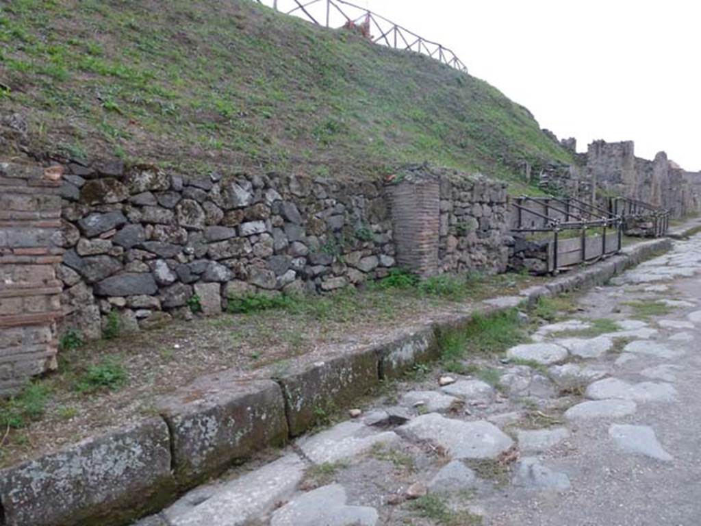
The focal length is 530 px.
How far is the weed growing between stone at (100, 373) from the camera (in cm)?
320.1
